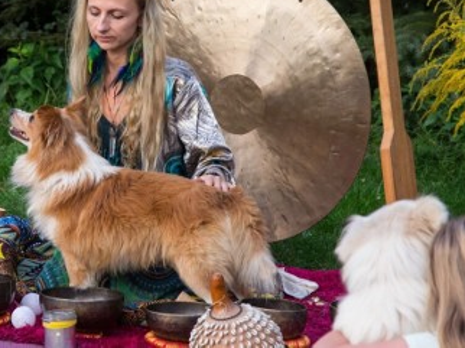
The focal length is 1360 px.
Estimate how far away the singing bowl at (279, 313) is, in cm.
418.4
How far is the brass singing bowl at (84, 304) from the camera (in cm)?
430.9
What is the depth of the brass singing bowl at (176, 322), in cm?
419.1
